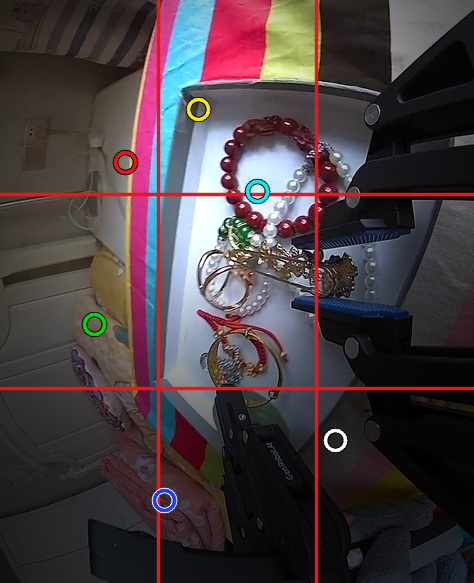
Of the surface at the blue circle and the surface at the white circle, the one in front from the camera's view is the surface at the white circle.
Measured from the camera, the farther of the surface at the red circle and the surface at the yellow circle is the surface at the red circle.
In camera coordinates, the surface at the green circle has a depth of 85.5 centimetres.
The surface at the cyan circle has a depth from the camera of 16.6 centimetres.
